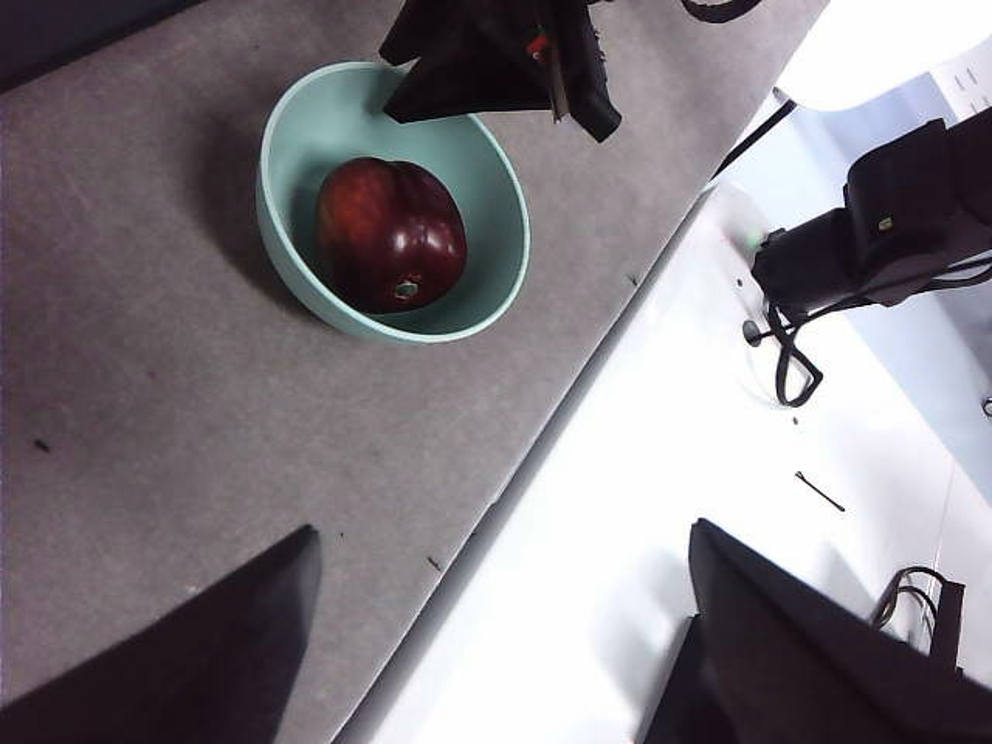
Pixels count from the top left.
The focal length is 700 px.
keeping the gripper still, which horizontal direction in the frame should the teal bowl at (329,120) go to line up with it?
right

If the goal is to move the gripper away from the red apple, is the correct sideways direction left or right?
right

